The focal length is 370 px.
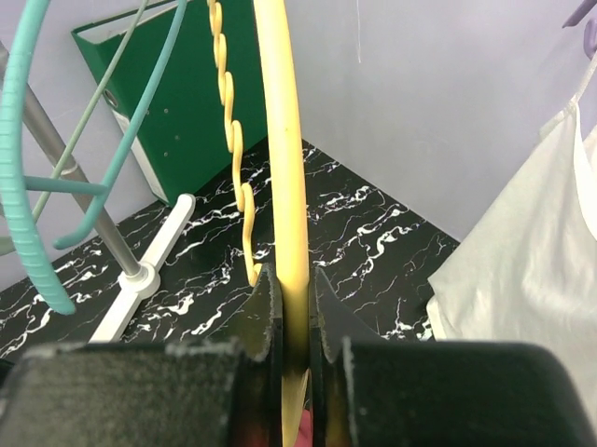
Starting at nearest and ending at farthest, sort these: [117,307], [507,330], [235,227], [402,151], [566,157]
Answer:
1. [566,157]
2. [507,330]
3. [117,307]
4. [402,151]
5. [235,227]

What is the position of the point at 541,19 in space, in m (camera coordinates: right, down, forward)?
(0.240, -0.209, 0.362)

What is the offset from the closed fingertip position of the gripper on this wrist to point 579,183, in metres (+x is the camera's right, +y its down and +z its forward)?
(0.198, -0.050, 0.106)

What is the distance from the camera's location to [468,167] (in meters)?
0.529

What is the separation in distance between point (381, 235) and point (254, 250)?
0.223m

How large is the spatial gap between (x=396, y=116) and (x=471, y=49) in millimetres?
157

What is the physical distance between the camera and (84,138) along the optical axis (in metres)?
0.580

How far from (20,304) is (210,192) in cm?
36.4

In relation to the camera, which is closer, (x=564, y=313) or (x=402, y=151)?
(x=564, y=313)

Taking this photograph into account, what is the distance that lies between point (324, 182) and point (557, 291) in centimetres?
48.7

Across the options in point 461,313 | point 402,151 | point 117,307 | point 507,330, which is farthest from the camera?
point 402,151

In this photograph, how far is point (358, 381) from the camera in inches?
1.60

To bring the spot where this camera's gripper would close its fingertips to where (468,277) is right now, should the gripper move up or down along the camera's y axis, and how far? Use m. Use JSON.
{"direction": "down", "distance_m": 0.041}

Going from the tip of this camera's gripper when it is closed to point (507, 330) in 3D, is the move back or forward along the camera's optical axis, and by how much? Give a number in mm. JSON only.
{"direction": "forward", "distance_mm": 216}

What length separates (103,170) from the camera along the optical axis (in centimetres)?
63.3

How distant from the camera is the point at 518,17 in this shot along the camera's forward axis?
1.228ft

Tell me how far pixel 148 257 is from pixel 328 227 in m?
0.311

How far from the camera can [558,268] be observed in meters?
0.286

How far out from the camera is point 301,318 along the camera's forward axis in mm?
116

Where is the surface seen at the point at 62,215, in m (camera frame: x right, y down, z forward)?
(-0.410, -0.020, 0.620)

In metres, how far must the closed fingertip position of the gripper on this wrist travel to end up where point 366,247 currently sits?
0.490

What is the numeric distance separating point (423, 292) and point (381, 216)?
0.164 m

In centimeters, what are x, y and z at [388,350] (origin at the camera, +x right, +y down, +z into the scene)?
(0.8, 1.2, 3.5)

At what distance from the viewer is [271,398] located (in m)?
0.077

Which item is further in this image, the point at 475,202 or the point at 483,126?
the point at 475,202

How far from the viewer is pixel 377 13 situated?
0.490 m

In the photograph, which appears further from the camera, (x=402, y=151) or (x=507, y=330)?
(x=402, y=151)
